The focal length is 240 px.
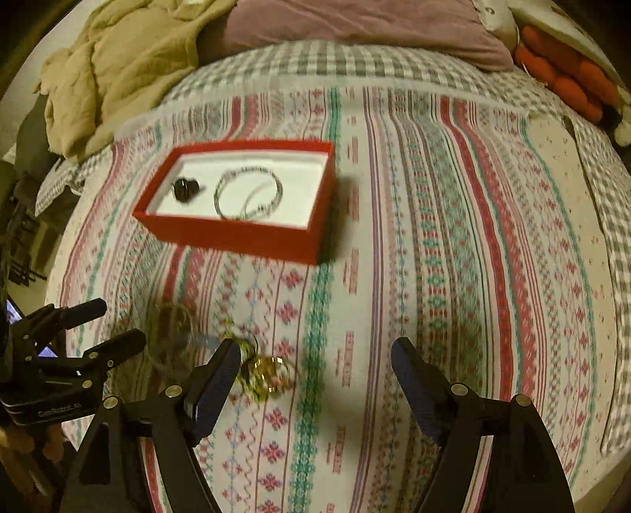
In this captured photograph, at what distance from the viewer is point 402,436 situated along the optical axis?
0.465ft

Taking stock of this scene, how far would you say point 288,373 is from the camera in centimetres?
17.3

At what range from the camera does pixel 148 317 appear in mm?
199

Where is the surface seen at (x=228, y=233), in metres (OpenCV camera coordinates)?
(-0.067, -0.034, 0.176)

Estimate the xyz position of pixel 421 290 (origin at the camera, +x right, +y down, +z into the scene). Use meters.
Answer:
(0.083, 0.010, 0.179)

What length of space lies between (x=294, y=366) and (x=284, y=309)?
0.045 m

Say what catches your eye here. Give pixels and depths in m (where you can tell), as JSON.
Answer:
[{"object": "purple pillow", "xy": [375, 28]}, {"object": "black ornament", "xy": [185, 189], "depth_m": 0.191}, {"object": "open red box", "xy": [236, 234], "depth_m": 0.176}, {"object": "checked sheet", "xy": [335, 63]}, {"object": "silver bracelet", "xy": [248, 193]}, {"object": "beige blanket", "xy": [118, 59]}]

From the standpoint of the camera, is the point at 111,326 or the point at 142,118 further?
the point at 142,118

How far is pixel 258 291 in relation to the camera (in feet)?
0.651

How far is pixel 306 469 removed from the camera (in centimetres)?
14.1

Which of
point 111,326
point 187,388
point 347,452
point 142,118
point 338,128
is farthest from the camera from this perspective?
point 142,118

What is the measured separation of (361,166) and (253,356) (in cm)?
20.9

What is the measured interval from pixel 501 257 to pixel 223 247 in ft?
0.849

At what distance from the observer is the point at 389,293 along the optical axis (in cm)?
18.2

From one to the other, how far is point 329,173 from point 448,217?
0.387 feet

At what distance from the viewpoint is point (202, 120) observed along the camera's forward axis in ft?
0.983

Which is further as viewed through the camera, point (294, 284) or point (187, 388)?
point (294, 284)

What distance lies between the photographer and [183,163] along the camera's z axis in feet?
0.718
